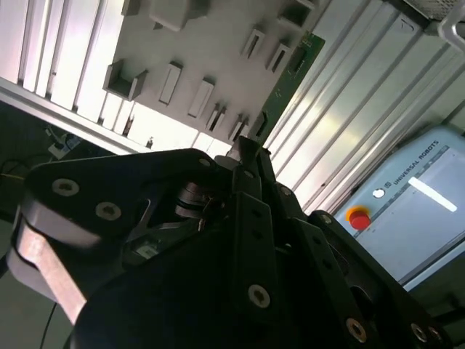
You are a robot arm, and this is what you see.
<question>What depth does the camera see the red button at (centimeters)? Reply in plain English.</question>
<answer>The photo places the red button at a depth of 43.6 centimetres.</answer>
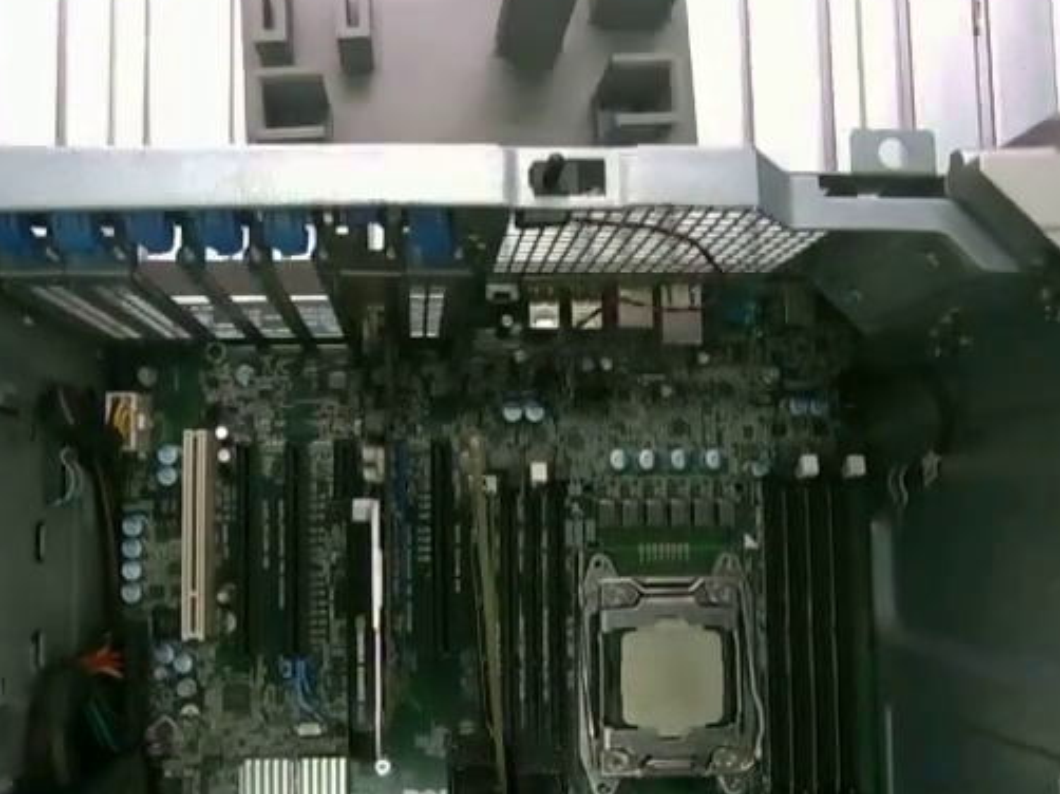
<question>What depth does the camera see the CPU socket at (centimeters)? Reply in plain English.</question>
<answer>The photo places the CPU socket at a depth of 34.8 centimetres.</answer>
